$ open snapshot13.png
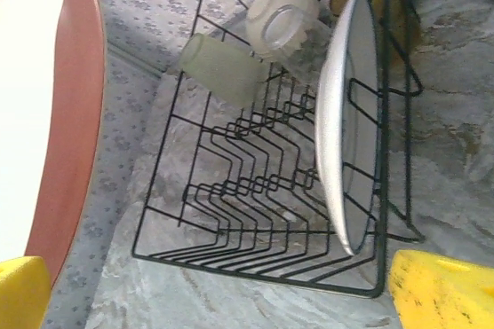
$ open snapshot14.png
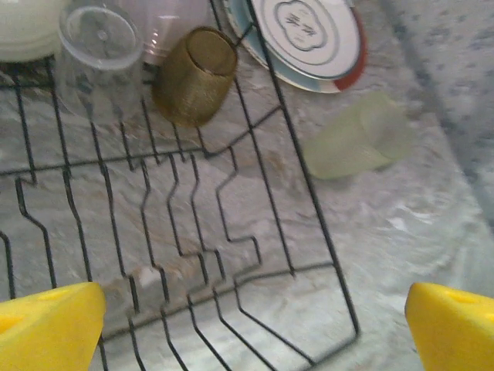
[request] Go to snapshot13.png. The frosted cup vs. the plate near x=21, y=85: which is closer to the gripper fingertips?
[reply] The plate.
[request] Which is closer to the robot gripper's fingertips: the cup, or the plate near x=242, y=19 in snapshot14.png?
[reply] The cup.
